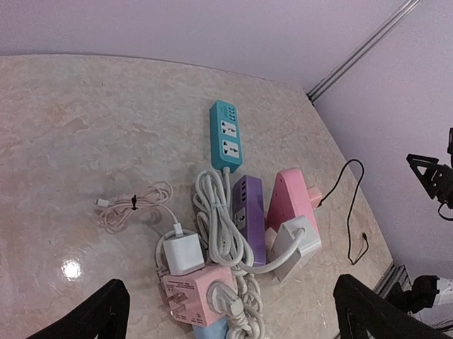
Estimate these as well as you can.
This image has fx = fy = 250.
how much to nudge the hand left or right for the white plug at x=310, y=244 Right 96 millimeters
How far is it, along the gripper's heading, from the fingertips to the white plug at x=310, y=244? 144 millimeters
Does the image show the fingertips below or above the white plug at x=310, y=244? Below
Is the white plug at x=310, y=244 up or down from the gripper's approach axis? Down
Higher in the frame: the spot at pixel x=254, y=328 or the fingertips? The fingertips
